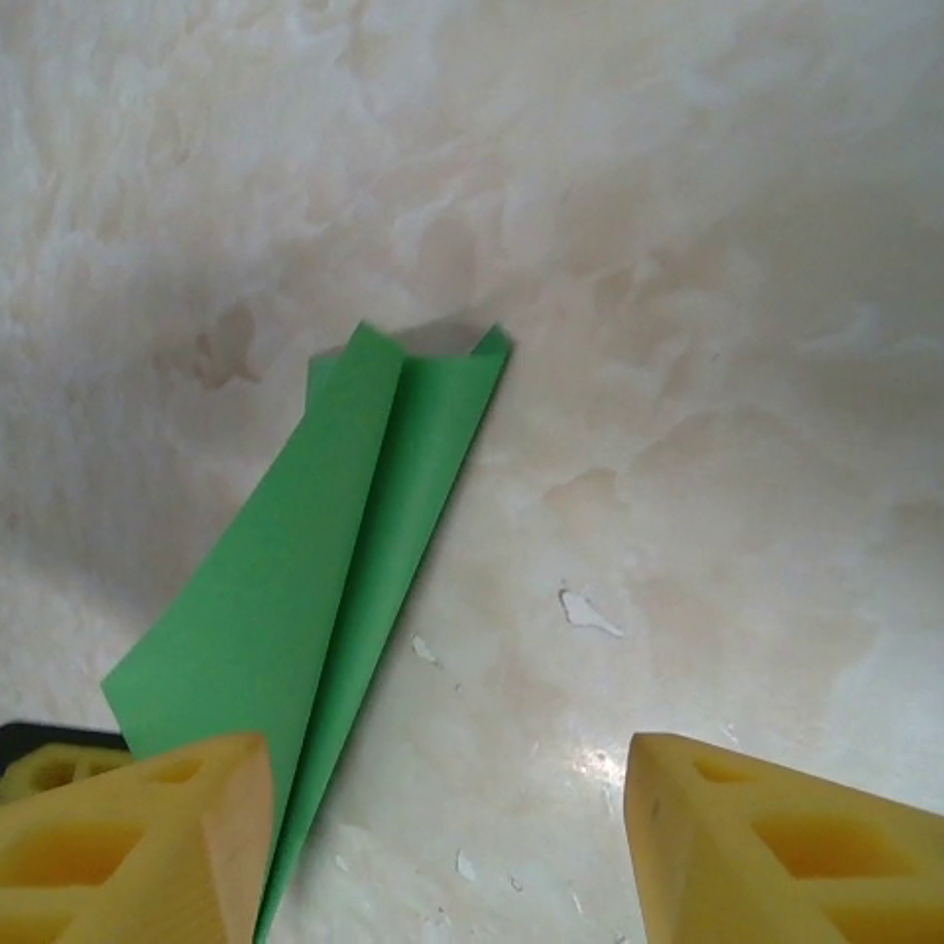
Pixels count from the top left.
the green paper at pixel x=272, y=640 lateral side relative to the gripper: Left.
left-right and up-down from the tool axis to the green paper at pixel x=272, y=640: 4.0 centimeters left, 3.9 centimeters down.
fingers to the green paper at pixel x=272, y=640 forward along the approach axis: 7.7 centimeters.
